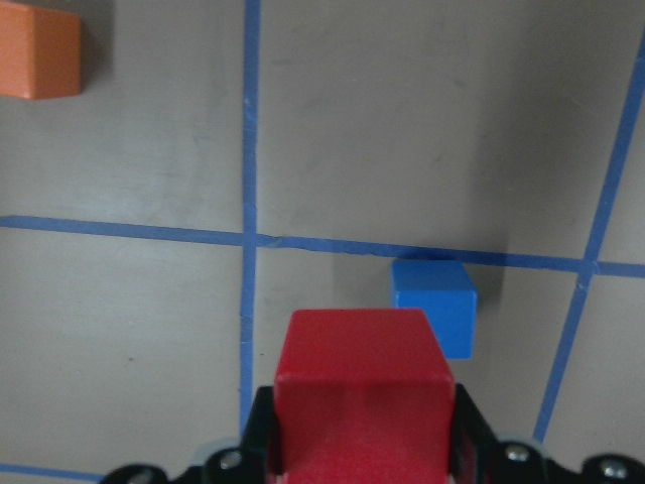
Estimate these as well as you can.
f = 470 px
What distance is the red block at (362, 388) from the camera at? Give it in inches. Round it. It's about 5 in away.
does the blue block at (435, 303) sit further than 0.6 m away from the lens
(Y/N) N
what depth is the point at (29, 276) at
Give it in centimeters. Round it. I'd say 35 cm.
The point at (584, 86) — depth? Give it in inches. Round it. Approximately 11 in.
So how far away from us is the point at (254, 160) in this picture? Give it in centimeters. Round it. I'd say 31 cm.
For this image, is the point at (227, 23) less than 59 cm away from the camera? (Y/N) Y
